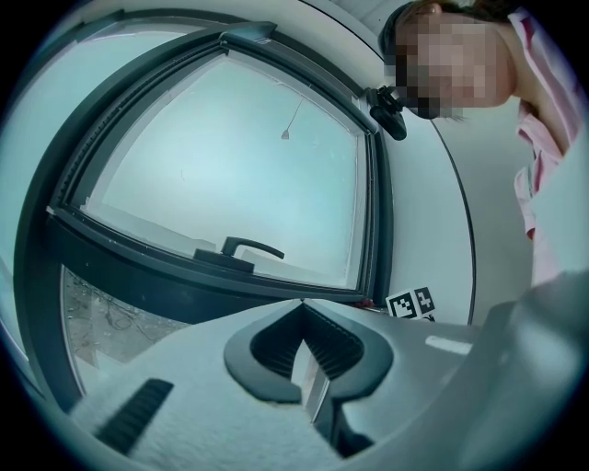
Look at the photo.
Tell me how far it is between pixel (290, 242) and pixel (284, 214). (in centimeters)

7.4 centimeters

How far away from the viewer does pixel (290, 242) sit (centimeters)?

36.4 centimeters

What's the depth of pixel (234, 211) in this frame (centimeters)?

30.0 centimeters

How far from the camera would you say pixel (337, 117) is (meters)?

0.536 meters

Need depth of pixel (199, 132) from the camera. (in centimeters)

26.8 centimeters

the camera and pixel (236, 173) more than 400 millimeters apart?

no

